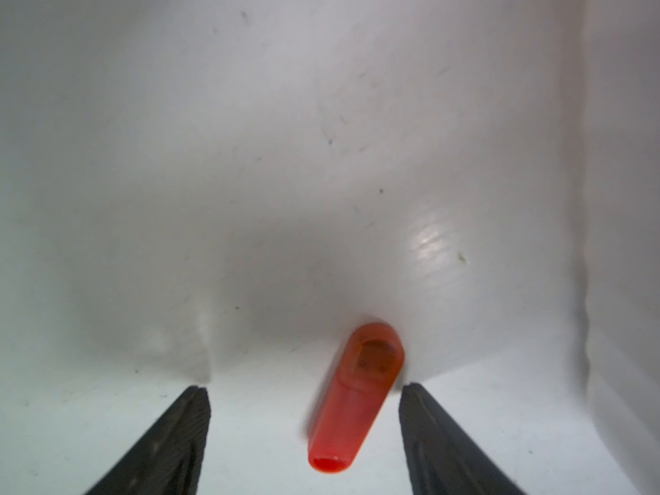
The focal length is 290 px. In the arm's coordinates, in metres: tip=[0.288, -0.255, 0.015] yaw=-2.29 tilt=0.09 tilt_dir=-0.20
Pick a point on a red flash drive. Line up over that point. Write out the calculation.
Red flash drive: at (372, 360)
Going straight down, the gripper lands at: (309, 381)
Offset right in the image ≈ 0.019 m
Offset up in the image ≈ 0.016 m
Image right, in the arm's axes = (cos(yaw), sin(yaw)) = (cos(-2.29), sin(-2.29)) = (-0.659, -0.752)
Image up, in the arm's axes = (-sin(yaw), cos(yaw)) = (0.752, -0.659)
Move = offset right * image right + offset up * image up = 0.019 * (-0.659, -0.752) + 0.016 * (0.752, -0.659) = (0.000, -0.025) m
New position = tip + move = (0.288, -0.255) + (0.000, -0.025) = (0.288, -0.280) m
Distance to move = sqrt(0.000^2 + (-0.025)^2) = 0.025 m
Already lined up (within 0.02 m)? 0.025 >= 0.02, so no
